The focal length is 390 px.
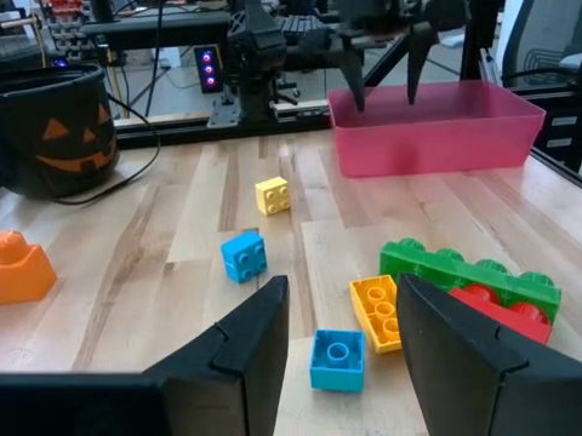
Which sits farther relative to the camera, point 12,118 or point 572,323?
point 12,118

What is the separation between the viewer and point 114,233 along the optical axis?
1.387ft

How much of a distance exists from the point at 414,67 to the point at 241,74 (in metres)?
0.275

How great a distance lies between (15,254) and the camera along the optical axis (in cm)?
32.6

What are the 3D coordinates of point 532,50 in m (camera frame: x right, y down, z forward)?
(1.012, -0.703, 1.587)

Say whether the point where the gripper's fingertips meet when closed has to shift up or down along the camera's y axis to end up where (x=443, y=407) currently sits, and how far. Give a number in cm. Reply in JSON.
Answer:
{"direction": "down", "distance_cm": 1.8}

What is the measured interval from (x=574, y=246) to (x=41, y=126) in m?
0.554

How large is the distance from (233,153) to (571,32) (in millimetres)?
1611

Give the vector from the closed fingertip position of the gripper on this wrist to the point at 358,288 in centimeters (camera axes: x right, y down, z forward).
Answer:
(3.4, 3.2, 17.5)

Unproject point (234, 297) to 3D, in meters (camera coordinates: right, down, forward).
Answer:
(-0.045, 0.065, 0.322)

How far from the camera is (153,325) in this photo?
0.303 meters

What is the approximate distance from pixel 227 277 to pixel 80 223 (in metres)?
0.211

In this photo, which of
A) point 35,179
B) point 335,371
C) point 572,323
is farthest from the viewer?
point 35,179

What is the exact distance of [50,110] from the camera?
44.4 cm

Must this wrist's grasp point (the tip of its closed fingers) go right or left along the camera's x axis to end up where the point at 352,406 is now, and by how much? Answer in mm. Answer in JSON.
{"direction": "right", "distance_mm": 21}

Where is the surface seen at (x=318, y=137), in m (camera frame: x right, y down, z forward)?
(0.043, -0.126, 0.617)

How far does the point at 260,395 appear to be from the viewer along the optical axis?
2.77 inches

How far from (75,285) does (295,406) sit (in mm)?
233

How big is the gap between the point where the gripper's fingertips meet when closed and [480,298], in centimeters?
18.6

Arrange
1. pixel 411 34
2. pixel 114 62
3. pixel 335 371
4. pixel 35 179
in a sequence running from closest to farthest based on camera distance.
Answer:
1. pixel 335 371
2. pixel 411 34
3. pixel 35 179
4. pixel 114 62

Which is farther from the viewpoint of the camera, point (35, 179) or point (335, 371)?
point (35, 179)

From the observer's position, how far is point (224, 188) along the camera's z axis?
493mm

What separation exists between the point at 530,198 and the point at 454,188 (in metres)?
0.079

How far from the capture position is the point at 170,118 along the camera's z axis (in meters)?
0.697

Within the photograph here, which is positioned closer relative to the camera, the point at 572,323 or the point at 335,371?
the point at 335,371

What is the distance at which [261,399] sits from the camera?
0.071 meters

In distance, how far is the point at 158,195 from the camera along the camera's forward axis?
49.0 cm
